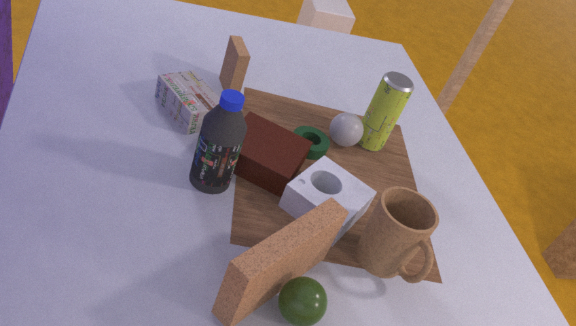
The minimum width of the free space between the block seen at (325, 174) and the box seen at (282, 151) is 0.005 meters.
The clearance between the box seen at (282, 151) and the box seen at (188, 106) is 0.032 meters.
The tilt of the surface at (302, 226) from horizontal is 0°.
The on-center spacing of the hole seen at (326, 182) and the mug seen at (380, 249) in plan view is 0.119 meters.
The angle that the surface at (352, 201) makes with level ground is 0°.
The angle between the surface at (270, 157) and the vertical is 90°.
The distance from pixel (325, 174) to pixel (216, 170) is 0.166 meters.
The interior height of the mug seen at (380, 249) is 0.095 meters.
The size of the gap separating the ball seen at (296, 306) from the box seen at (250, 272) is 0.005 meters.
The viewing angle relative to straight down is 51°.
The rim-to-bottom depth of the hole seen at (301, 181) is 0.003 meters.
